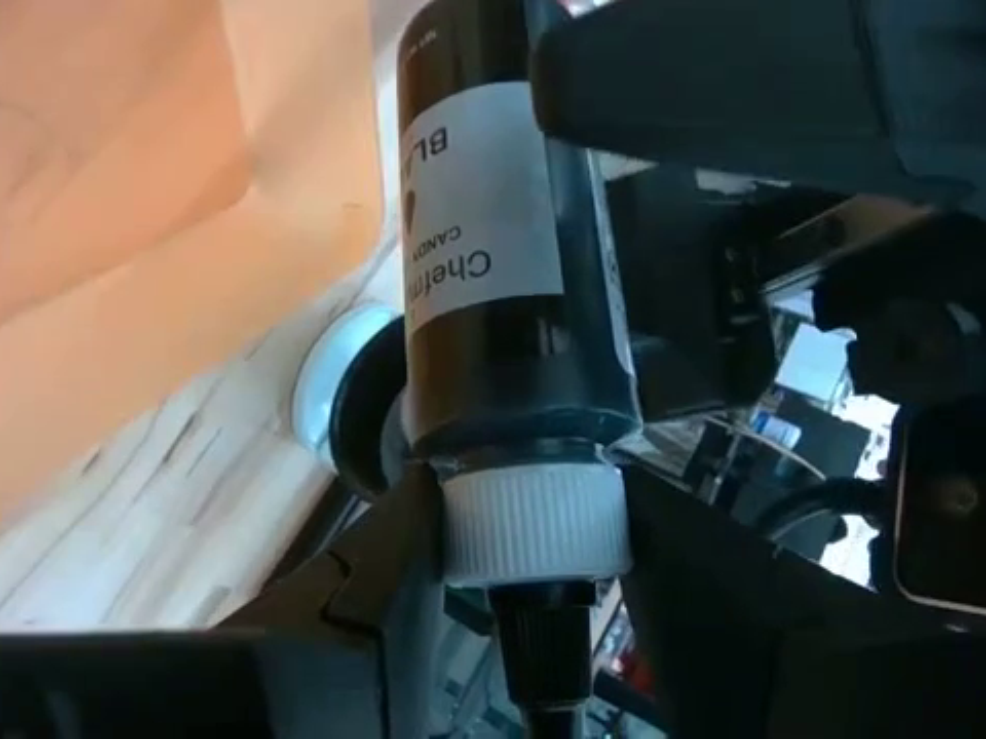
Prompt: By how much, and which way, is the cylinder at (x=518, y=401) off to the side of the gripper, in cm?
Response: 0.3 centimetres left

Prompt: how far is the hand from the white cap at (x=533, y=514) at the finger tips
(Unit: cm)
Response: 1.5 centimetres

Prompt: The cylinder at (x=518, y=401) - up or down from the gripper axis in the wrist image?
Response: up

Prompt: how far away is the cylinder at (x=518, y=401) from the camera in this shot
(Unit: cm)
Response: 9.8 centimetres

